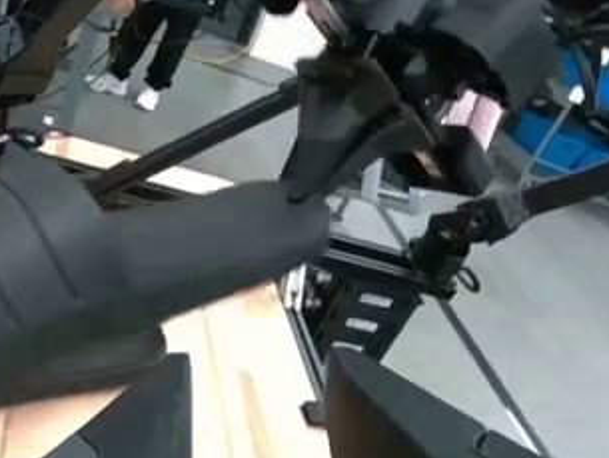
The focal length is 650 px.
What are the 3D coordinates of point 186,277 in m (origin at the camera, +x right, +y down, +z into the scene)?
(-0.062, 0.025, 0.333)

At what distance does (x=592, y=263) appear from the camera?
480.2cm

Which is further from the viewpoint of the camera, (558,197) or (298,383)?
(558,197)

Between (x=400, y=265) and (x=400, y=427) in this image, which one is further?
(x=400, y=265)

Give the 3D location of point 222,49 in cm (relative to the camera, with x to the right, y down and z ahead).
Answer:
(-66.3, -141.3, 514.6)

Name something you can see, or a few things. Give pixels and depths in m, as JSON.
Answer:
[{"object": "held slide", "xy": [0, 273], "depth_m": 0.307}]

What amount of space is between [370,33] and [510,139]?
18.274ft

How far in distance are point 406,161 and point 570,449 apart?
2.460 m

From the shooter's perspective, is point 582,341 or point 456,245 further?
point 582,341

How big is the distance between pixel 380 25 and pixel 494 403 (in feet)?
8.252

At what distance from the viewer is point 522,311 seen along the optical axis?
11.629 ft

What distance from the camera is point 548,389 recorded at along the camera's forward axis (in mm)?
2905

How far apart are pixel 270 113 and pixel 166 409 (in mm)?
675

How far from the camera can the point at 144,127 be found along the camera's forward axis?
3218mm

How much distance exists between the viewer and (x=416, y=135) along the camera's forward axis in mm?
378

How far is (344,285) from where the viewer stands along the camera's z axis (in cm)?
87.4

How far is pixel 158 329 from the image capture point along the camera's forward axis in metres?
0.553

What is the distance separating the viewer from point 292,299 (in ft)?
2.451
